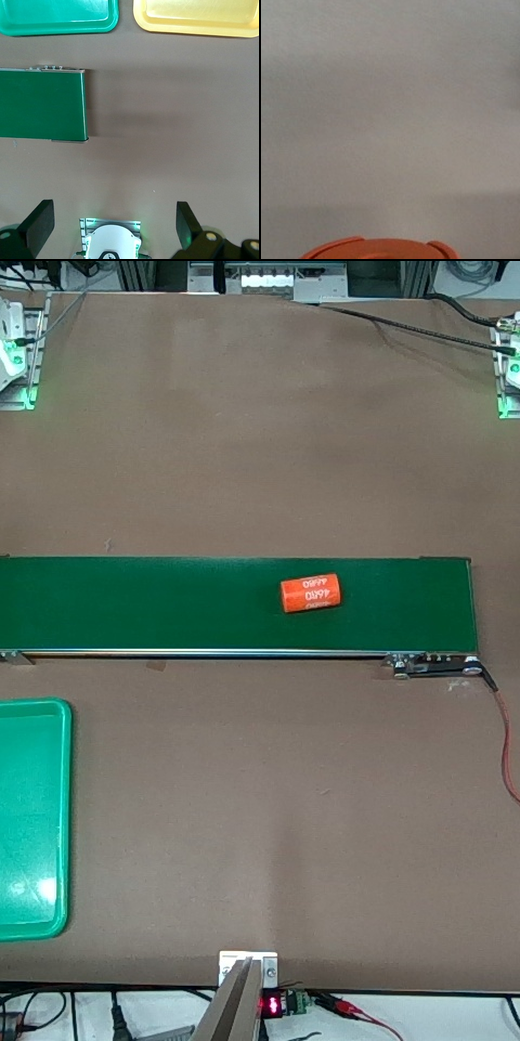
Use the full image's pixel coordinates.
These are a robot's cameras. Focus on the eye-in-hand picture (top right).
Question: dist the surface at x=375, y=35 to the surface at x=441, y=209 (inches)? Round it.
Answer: Roughly 3 in.

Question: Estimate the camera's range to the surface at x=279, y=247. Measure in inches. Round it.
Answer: Roughly 8 in.

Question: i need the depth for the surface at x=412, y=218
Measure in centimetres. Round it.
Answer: Roughly 20 cm.

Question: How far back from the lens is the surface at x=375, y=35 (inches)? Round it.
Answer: Roughly 7 in.

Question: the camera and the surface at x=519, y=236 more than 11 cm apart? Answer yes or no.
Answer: Yes.

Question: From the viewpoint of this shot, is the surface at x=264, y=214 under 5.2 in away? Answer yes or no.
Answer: No.

